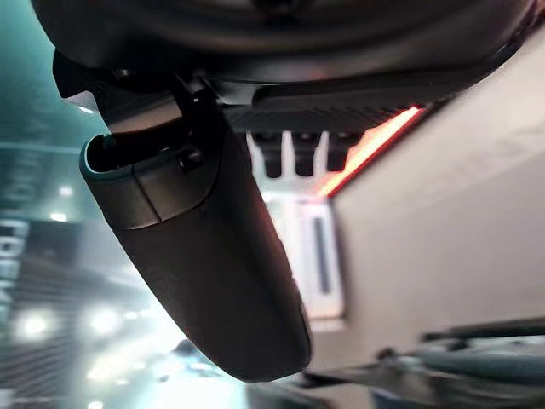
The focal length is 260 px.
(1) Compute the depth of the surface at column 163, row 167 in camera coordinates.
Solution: Close to 5.5 centimetres.
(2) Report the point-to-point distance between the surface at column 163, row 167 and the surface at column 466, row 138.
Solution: The distance is about 86.4 centimetres.
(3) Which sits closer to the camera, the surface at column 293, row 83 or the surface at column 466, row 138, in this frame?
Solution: The surface at column 293, row 83, it seems.
